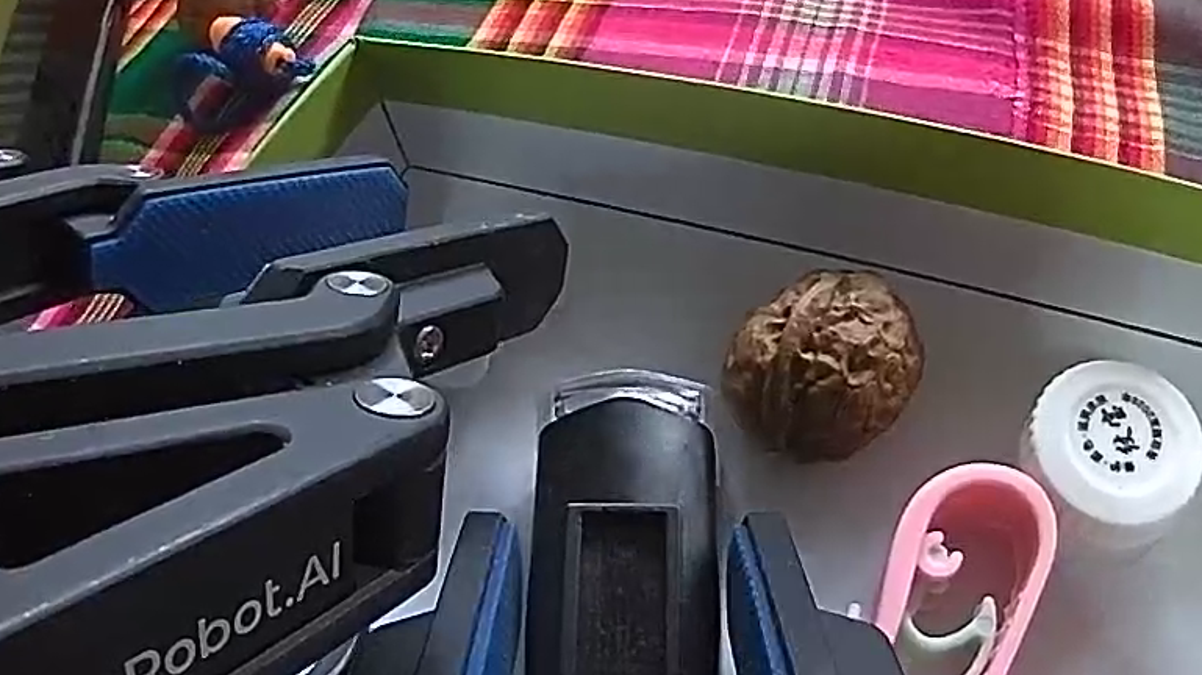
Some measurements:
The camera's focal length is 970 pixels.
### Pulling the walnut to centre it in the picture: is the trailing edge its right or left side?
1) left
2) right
2

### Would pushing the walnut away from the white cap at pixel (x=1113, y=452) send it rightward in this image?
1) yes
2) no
2

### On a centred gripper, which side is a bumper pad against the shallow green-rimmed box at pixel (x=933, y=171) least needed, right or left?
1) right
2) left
2

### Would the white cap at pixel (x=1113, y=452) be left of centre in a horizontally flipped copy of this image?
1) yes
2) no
1

